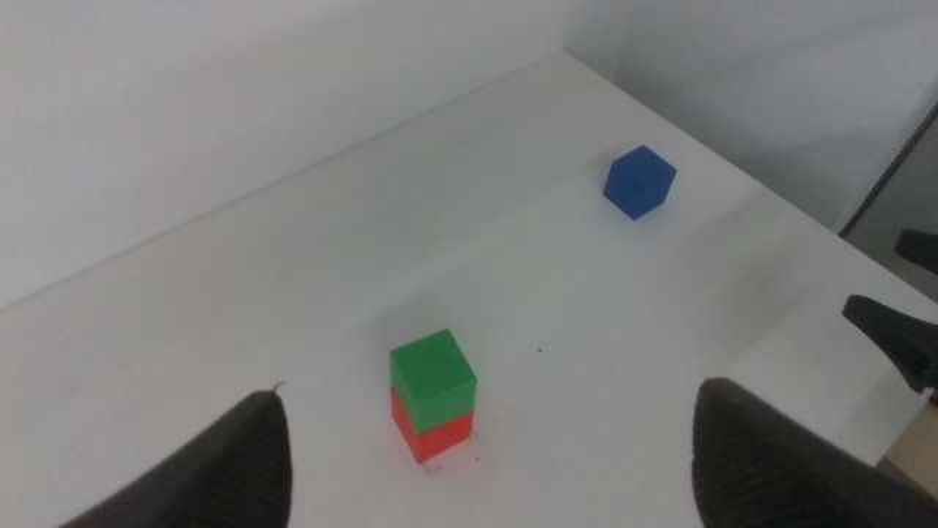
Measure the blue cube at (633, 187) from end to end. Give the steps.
Physical span ≈ 6.6 cm
Opposite edges: (618, 206), (658, 157)
Span in the image = √((658 − 618)² + (206 − 157)²) = 63 px
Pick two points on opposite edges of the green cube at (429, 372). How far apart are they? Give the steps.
Physical span ≈ 6.8 cm
Opposite edges: (415, 341), (452, 420)
Span in the image = √((452 − 415)² + (420 − 341)²) = 87 px
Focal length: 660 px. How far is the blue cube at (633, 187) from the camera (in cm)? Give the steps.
Depth = focal length × physical span / span in the image = 660 × 6.6 / 63 = 69.1 cm
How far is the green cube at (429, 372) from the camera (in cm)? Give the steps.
Depth = focal length × physical span / span in the image = 660 × 6.8 / 87 = 51.6 cm
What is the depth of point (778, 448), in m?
0.090
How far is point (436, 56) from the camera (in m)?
0.778
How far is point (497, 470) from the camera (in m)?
0.550
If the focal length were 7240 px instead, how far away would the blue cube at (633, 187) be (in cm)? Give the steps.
Depth = focal length × physical span / span in the image = 7240 × 6.6 / 63 = 758.5 cm
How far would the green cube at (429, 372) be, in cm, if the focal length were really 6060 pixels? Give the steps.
Depth = focal length × physical span / span in the image = 6060 × 6.8 / 87 = 473.7 cm
